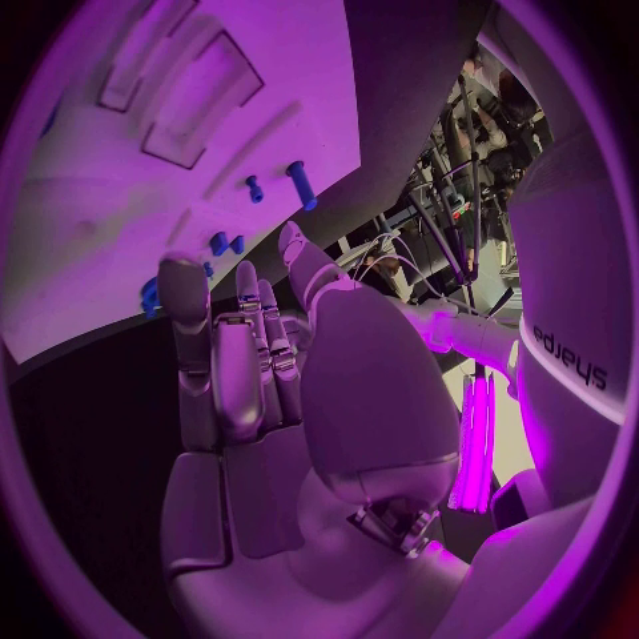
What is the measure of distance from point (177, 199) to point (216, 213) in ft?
0.164

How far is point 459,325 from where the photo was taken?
37.8cm

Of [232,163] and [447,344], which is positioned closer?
[232,163]

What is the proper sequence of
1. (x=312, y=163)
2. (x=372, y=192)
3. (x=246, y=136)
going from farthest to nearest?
(x=372, y=192) > (x=312, y=163) > (x=246, y=136)

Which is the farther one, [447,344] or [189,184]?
[447,344]

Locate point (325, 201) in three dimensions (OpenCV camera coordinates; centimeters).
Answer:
(2.0, -17.8, 31.3)

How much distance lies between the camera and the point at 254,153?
0.123 metres

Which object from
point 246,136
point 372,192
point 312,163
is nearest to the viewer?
point 246,136

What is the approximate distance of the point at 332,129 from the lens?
14.5cm

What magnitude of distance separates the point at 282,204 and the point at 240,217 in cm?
6.6

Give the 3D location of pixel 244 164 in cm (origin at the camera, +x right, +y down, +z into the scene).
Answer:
(-6.1, -10.8, 12.7)

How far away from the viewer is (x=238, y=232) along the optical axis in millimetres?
226

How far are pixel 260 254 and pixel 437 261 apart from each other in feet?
5.172

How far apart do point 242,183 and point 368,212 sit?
48.0 cm

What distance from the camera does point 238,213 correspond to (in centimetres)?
18.9

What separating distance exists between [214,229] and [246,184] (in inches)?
2.63

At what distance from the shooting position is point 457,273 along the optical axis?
544mm

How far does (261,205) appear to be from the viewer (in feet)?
0.667

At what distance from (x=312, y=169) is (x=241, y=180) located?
9.4 centimetres

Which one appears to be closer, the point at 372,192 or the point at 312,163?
the point at 312,163

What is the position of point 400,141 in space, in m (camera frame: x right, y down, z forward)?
(0.137, -0.227, 0.214)

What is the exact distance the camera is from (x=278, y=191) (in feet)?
0.646

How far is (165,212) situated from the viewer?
11.7cm
